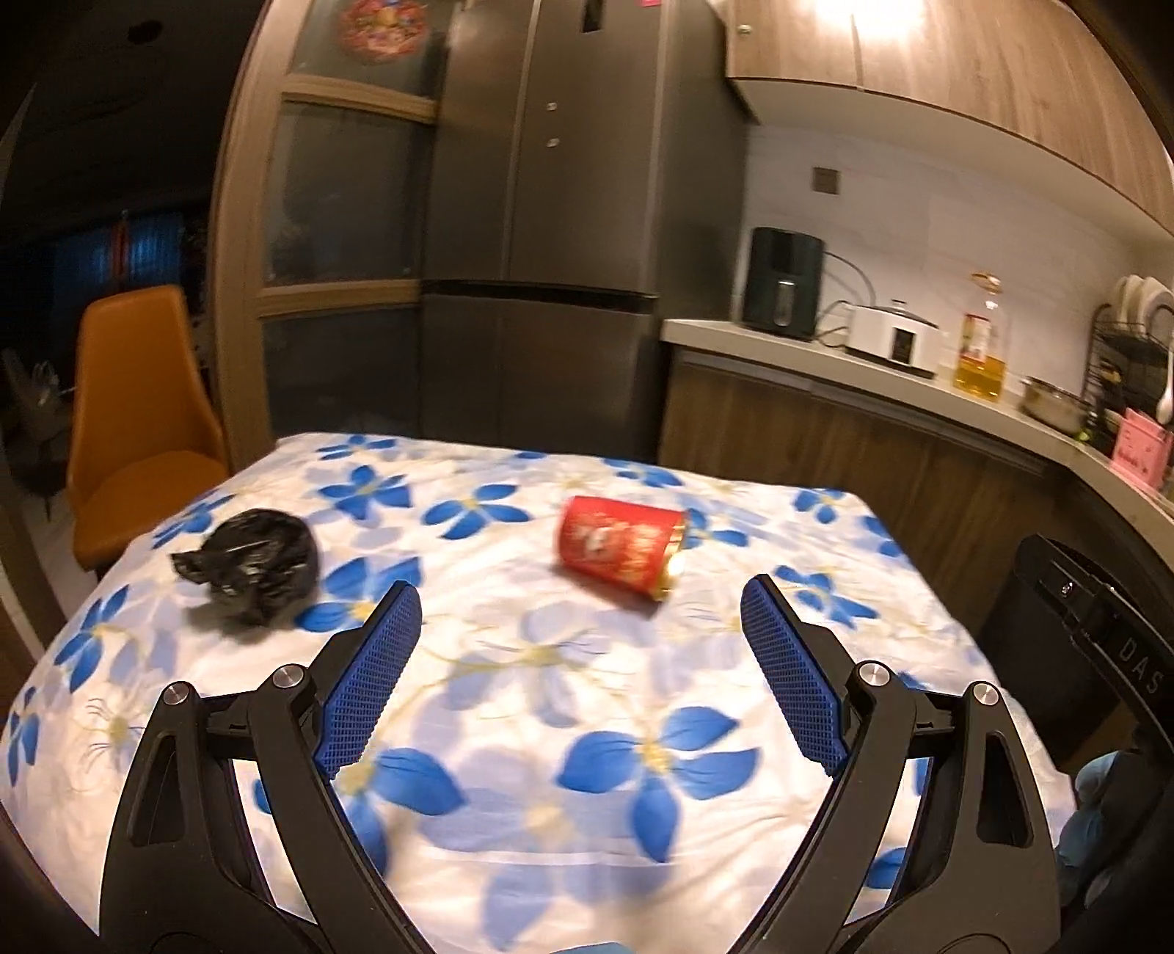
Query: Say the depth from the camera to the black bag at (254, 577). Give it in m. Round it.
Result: It's roughly 0.19 metres from the lens.
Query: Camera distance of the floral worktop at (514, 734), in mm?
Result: That's 192 millimetres.
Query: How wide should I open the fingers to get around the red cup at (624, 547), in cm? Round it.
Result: Around 8 centimetres across.
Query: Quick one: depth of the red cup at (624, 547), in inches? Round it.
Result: Estimated at 11 inches.
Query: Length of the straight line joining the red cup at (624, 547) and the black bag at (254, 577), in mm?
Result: I get 229 millimetres.
